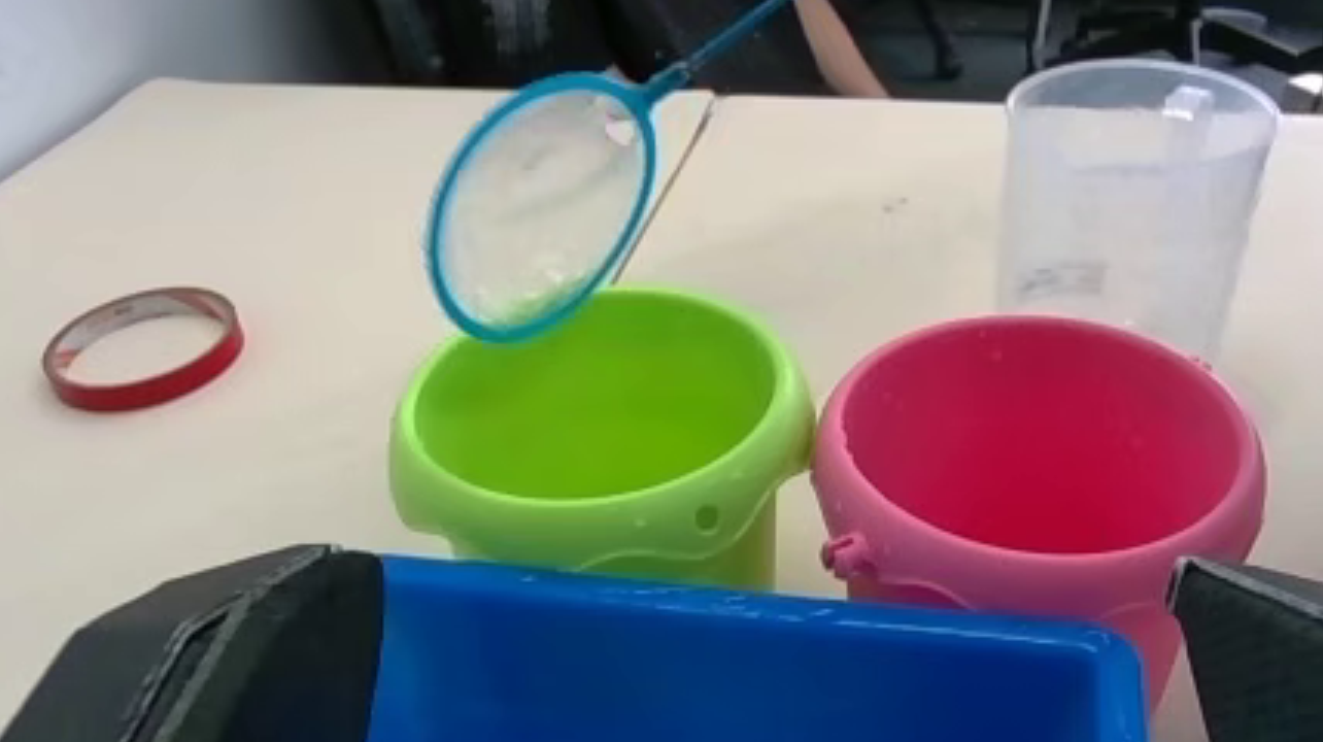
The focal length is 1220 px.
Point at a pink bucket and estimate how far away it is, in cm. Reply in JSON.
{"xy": [1012, 462], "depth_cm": 33.0}
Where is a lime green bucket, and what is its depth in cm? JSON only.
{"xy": [573, 437], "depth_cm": 34.5}
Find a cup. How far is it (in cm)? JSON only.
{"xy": [1101, 255], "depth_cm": 38.8}
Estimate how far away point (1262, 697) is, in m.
0.084
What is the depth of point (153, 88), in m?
0.797
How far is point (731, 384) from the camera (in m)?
0.326
